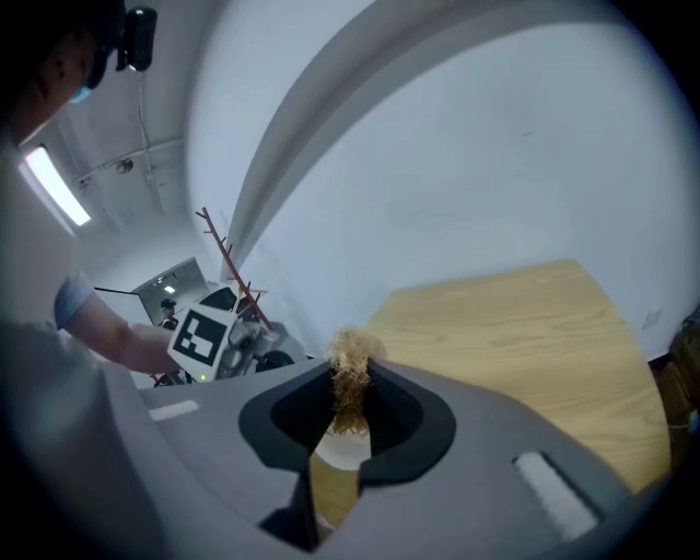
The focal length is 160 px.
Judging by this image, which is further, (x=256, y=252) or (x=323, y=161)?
(x=256, y=252)

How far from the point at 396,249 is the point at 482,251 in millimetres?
270

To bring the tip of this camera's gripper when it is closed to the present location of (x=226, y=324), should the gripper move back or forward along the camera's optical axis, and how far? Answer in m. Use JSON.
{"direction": "forward", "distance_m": 0.067}

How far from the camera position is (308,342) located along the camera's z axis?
1430 mm

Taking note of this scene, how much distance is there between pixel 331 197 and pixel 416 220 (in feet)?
1.060

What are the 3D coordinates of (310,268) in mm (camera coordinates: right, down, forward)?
(-222, -45, 876)

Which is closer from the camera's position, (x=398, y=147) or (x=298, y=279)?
(x=398, y=147)

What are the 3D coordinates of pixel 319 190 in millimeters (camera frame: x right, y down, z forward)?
(-123, -339, 601)

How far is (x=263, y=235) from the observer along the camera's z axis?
39.43 inches

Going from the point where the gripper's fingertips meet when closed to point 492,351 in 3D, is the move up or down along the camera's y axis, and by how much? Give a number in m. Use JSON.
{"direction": "down", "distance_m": 0.076}

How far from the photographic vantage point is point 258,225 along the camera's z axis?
97.9 centimetres

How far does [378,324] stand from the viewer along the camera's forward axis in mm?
478

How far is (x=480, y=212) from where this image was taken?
351 mm

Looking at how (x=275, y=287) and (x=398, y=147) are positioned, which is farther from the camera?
(x=275, y=287)

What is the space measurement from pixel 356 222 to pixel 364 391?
563mm

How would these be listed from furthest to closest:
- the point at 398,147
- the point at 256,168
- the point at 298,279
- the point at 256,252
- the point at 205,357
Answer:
1. the point at 256,252
2. the point at 298,279
3. the point at 256,168
4. the point at 398,147
5. the point at 205,357

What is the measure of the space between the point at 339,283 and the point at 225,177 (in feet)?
2.804

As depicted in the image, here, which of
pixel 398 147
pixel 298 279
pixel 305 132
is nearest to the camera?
pixel 398 147

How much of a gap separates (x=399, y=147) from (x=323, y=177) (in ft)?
0.990

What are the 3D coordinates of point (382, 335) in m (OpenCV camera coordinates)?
(0.083, 0.156, 0.423)

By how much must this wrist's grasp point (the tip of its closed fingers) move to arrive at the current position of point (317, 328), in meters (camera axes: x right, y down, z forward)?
(-0.241, 0.332, 1.073)

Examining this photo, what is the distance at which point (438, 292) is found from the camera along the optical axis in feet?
1.538

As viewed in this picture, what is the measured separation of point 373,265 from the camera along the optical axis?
639 mm

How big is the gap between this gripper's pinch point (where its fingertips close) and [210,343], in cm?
17.5

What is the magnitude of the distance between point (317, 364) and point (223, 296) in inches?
50.39

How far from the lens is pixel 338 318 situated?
96.0 centimetres

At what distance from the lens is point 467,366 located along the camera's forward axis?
225mm
